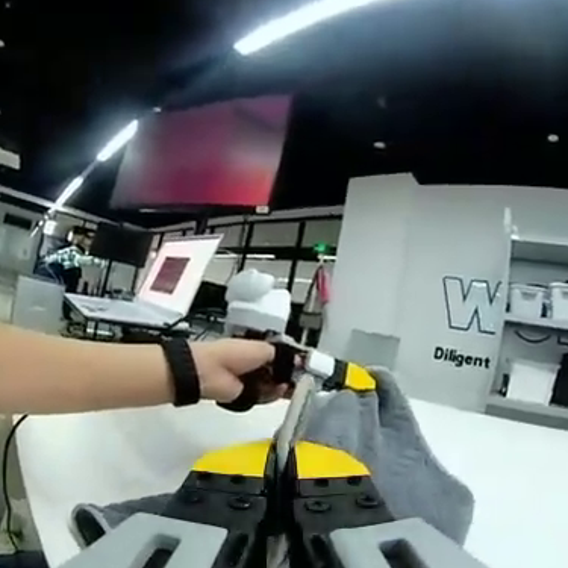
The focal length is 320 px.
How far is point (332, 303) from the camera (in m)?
3.032
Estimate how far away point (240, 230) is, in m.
5.274
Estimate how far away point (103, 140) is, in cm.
353.3
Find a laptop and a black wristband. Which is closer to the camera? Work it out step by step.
Laptop: pixel (174, 273), depth: about 87.1 cm
Black wristband: pixel (179, 355), depth: about 27.8 cm
Comparison: 27.8 < 87.1
Closer: black wristband
